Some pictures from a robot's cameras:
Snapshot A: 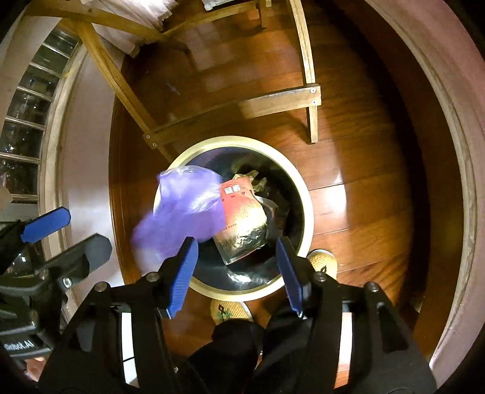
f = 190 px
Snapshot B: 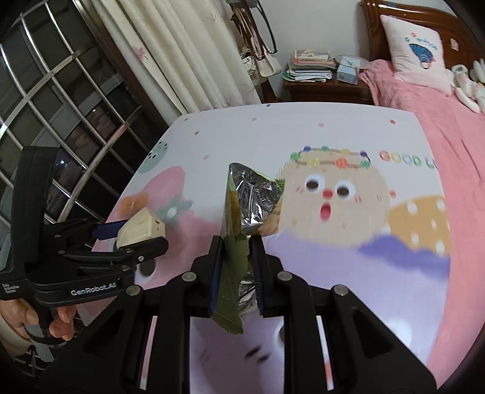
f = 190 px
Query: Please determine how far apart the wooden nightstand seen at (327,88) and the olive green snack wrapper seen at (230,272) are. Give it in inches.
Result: About 38.2 inches apart.
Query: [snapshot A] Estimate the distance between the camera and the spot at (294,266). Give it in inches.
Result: About 3.5 inches.
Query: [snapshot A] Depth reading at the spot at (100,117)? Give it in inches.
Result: 20.8 inches or so.
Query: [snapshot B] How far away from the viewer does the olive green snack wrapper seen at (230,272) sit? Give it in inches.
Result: 3.8 inches.
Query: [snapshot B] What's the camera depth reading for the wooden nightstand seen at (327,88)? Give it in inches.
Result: 29.6 inches.
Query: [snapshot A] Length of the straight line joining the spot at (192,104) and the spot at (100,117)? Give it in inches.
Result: It comes to 14.7 inches.
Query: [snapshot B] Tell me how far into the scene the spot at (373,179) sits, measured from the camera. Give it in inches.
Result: Around 8.4 inches.
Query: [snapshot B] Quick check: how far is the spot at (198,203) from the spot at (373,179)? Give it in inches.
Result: 10.9 inches
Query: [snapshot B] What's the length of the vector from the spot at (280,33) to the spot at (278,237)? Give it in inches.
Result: ~48.9 inches
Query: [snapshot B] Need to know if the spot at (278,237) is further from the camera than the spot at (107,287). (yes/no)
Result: Yes
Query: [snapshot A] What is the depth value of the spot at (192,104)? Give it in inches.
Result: 22.8 inches from the camera.
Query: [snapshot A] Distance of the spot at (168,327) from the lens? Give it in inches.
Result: Close to 22.4 inches.
